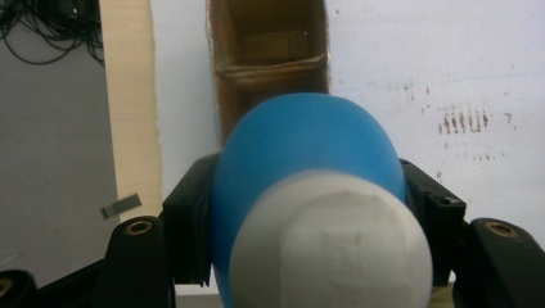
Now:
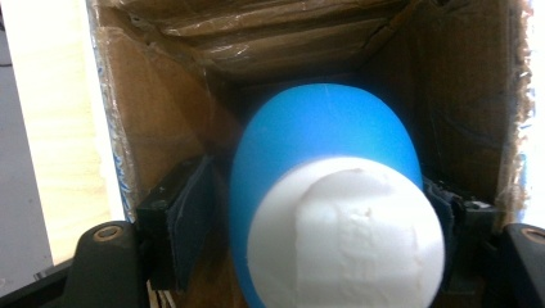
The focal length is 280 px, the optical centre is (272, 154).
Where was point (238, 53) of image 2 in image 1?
[250, 82]
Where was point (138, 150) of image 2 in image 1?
[220, 115]
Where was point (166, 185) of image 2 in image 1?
on the gripper
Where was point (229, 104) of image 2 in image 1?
[242, 105]
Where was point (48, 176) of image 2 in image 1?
[121, 143]
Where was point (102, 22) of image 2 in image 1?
[214, 76]
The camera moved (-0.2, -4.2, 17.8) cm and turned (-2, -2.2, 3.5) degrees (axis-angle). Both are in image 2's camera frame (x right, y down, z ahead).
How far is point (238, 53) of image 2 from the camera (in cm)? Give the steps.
Match in image 1: (250, 82)
Lens distortion: small
Corrected for the turn = (250, 82) rotated by (2, 2.2, -3.5) degrees = (256, 73)
Shift in y = 73 - 53 = 20 px
Pixels from centre = 73 - 154 = -81 px
Depth = (focal length * move down - pixels from centre * move ahead) / shift = (280 * (-4.2) - (-81) * 17.8) / 20 = (-1176 - (-1441.8)) / 20 = 265.8 / 20 = 13.3 cm
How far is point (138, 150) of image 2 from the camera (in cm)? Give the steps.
Match in image 1: (220, 115)
Lens distortion: small
Corrected for the turn = (220, 115) rotated by (2, 2.2, -3.5) degrees = (228, 108)
Shift in x = 228 - 138 = 90 px
Pixels from centre = 228 - 272 = -44 px
Depth = (focal length * move right - pixels from centre * move ahead) / shift = (280 * (-0.2) - (-44) * 17.8) / 90 = (-56 - (-783.2)) / 90 = 727.2 / 90 = 8.1 cm
